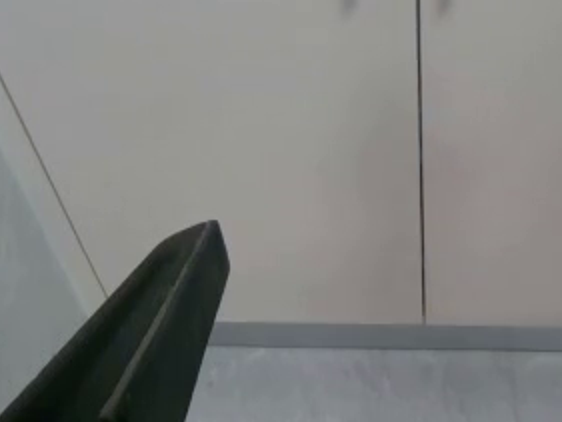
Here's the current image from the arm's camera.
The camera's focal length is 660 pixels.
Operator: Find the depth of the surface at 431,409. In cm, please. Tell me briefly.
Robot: About 88.0 centimeters.
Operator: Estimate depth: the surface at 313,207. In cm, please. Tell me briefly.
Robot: Estimated at 75.0 centimeters.
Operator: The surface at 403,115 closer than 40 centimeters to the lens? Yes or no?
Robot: No
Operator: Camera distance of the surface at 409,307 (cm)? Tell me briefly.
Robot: Depth: 83.1 centimeters.
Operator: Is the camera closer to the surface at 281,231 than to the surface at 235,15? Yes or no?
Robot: No
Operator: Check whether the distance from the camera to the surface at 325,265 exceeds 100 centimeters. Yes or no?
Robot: No
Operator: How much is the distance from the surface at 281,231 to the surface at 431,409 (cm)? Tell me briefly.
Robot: Looks like 34.3 centimeters.
